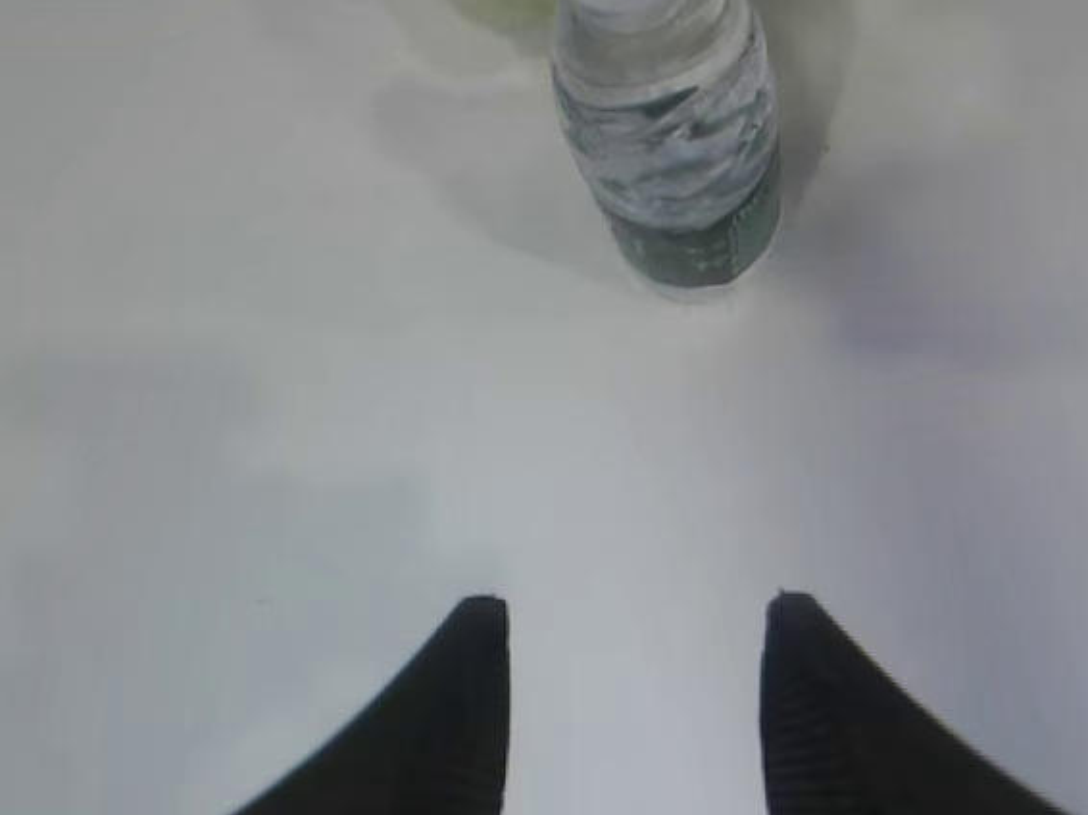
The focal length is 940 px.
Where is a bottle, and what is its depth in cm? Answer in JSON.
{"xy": [660, 66], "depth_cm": 21.3}
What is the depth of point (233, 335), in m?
0.383
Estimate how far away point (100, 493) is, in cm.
38.1
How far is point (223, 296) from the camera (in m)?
0.388
